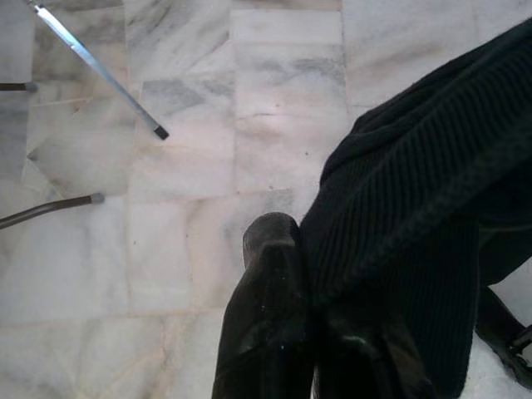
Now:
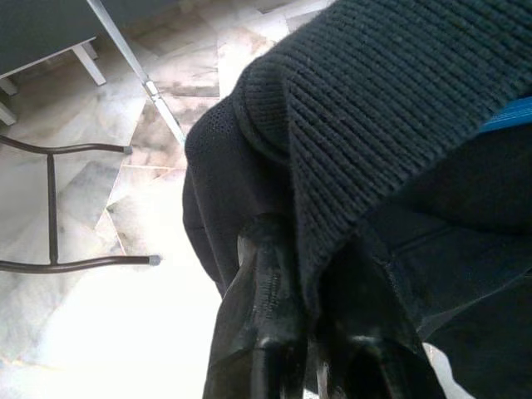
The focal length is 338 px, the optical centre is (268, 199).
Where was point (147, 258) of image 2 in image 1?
[88, 198]
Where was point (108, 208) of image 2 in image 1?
[29, 156]
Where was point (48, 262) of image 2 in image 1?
out of view
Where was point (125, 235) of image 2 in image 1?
[57, 181]
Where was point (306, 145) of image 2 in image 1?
moved
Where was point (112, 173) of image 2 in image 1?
[22, 117]
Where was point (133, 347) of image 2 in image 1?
[99, 285]
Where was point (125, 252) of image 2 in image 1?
[63, 196]
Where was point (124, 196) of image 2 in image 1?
[43, 140]
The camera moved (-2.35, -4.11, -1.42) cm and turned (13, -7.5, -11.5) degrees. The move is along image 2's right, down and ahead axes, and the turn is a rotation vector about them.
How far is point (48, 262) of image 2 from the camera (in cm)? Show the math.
Match in image 1: out of view, so can't triangulate
Depth ≈ 87.7 cm
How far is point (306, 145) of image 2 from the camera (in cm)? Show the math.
Match in image 1: it moved, so can't triangulate
Depth ≈ 6.1 cm
